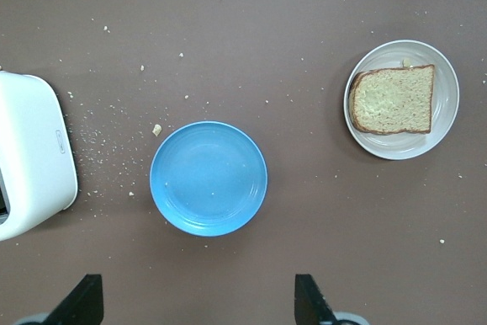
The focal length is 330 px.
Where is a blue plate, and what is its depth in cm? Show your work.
Pixel: (209, 178)
Edges: (150, 178), (267, 178)
Size in pixels = 267 - 150 = 117 px
True size ≈ 19.8 cm
Distance = focal length · true size / size in pixels = 330 · 19.8 / 117 = 55.8 cm
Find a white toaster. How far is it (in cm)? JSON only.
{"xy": [7, 130], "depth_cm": 39.8}
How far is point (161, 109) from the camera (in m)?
0.555
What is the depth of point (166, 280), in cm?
59.7
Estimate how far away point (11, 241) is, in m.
0.578
